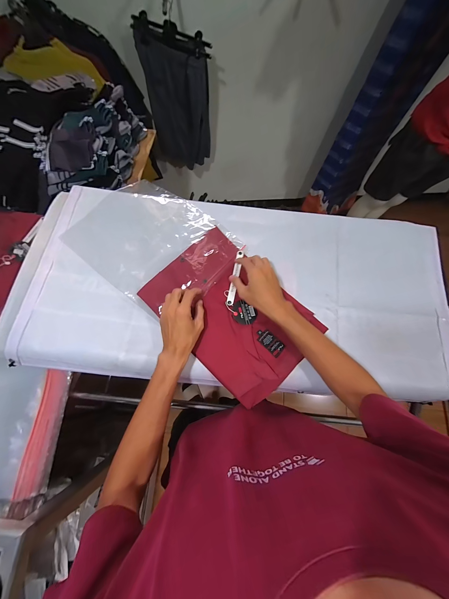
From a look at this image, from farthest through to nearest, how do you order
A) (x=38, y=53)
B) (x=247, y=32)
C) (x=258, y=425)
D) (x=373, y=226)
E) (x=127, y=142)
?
(x=247, y=32)
(x=38, y=53)
(x=127, y=142)
(x=373, y=226)
(x=258, y=425)

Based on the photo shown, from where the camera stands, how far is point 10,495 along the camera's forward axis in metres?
0.490

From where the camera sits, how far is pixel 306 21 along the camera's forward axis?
98.5cm

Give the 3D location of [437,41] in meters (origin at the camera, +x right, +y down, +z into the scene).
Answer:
(0.848, -1.028, 0.891)

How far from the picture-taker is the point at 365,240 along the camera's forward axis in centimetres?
58.4

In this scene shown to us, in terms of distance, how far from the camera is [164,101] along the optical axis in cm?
102.5

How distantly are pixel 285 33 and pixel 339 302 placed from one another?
1.328m

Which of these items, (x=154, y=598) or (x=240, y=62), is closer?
(x=154, y=598)

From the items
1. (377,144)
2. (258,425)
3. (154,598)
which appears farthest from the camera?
(377,144)

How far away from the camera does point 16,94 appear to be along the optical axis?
669mm

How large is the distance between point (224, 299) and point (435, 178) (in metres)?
1.374

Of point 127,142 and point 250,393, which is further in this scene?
point 127,142

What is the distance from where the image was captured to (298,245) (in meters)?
0.587

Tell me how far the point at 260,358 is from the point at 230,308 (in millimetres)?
127

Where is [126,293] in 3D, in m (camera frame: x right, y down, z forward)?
(-0.234, -0.014, 0.535)

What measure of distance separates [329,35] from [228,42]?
0.456 meters

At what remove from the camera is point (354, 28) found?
993mm

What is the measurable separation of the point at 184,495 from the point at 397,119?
71.84 inches

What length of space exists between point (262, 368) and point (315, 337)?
0.421ft

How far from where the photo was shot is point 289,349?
49.1 centimetres

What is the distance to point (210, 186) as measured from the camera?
61.09 inches

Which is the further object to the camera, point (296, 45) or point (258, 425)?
point (296, 45)

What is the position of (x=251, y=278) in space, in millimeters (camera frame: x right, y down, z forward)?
(58, -45, 473)
